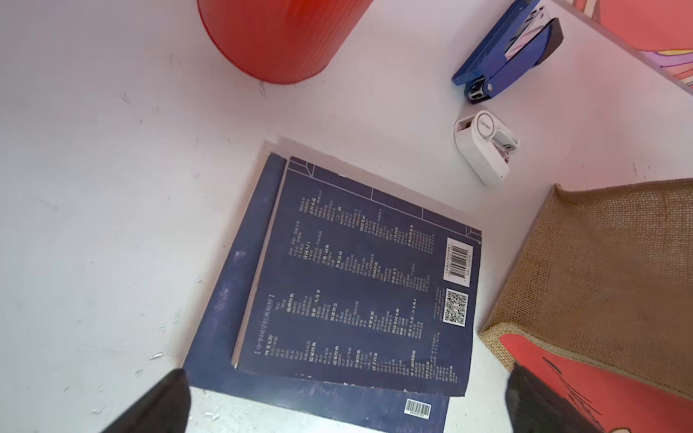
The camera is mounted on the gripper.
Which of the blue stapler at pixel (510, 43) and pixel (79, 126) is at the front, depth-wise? pixel (79, 126)
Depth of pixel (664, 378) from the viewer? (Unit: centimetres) approx. 20.3 cm
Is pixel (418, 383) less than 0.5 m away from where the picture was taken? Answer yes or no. yes
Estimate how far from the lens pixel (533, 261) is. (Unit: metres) approx. 0.323 m
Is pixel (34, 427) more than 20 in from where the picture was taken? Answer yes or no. no
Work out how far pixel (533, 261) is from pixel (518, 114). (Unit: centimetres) approx. 14.8 cm
